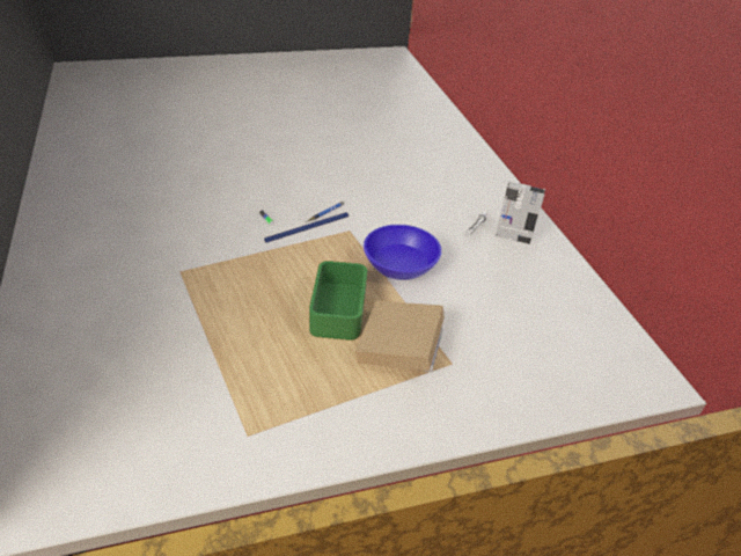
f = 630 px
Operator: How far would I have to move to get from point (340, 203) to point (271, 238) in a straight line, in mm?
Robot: 179 mm
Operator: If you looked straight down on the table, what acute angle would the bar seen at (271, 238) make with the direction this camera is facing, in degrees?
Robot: 54 deg
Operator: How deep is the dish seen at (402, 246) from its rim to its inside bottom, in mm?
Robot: 31 mm
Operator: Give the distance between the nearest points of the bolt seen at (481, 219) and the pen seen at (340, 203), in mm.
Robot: 253 mm
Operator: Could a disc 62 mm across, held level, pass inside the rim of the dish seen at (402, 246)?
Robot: Yep
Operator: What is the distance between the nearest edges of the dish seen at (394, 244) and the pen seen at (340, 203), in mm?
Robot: 139 mm
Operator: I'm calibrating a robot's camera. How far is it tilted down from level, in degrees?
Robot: 40 deg
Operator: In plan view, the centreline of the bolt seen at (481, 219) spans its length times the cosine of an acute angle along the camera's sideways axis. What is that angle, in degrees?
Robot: 57 deg
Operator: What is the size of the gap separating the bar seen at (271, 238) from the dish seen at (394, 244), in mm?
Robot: 108 mm
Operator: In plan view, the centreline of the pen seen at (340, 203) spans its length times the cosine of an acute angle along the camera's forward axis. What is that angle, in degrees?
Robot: 41 deg
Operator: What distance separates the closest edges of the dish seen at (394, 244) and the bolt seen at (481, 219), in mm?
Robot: 94 mm
